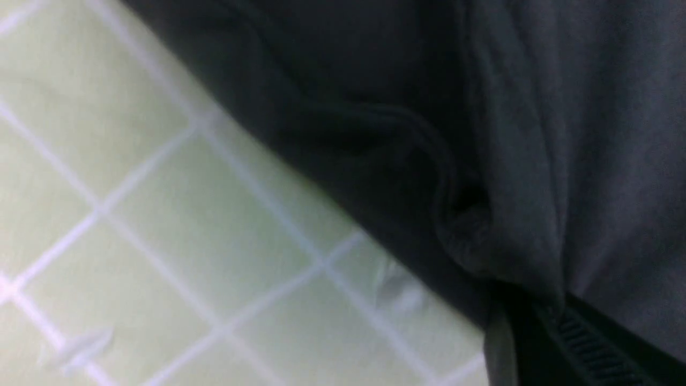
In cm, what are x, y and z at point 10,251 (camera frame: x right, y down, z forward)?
(-9.3, 1.4, 13.3)

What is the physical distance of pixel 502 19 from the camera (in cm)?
12.0

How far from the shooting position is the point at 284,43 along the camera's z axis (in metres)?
0.121

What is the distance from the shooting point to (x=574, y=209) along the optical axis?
0.423ft

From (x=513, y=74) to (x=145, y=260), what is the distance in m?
0.109

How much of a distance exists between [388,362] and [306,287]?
0.106 feet

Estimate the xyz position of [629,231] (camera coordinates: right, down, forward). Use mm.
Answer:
(73, 8, 129)

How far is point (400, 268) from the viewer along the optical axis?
5.28 inches

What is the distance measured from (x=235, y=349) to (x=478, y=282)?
0.071 m

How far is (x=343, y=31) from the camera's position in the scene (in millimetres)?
121

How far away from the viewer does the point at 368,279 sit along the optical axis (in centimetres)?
13.5

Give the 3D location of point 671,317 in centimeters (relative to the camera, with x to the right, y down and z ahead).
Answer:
(8.6, 3.1, 13.3)

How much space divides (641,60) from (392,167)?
67 mm

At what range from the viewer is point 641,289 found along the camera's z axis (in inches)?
5.17

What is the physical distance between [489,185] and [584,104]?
0.032 m

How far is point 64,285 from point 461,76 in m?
0.121

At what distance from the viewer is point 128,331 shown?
0.138 m

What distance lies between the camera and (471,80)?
12.2 centimetres
